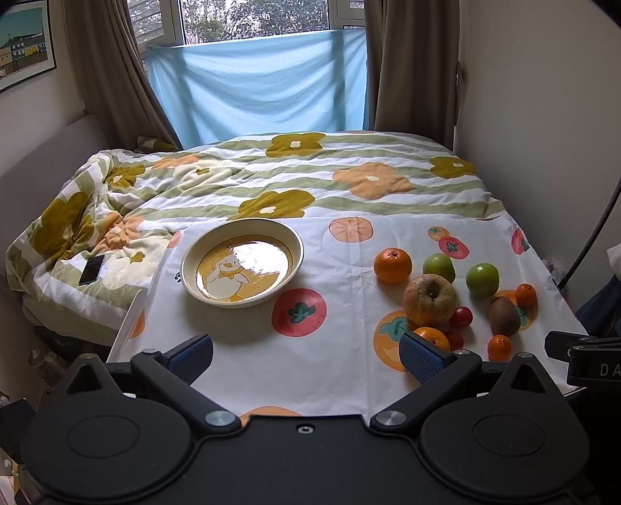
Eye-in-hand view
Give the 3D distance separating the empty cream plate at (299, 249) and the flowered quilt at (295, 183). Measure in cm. Going straight from the empty cream plate at (299, 249) to the flowered quilt at (295, 183) covers 63.6 centimeters.
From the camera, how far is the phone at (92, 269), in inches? Relative to the camera, the phone at (92, 269) sits at a depth of 30.4 inches.
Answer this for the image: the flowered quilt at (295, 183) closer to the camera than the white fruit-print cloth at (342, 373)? Nope.
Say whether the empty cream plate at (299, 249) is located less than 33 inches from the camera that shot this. Yep.
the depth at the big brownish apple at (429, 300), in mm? Looking through the camera, the big brownish apple at (429, 300) is about 335 millimeters away.
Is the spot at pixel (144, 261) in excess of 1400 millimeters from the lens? Nope.
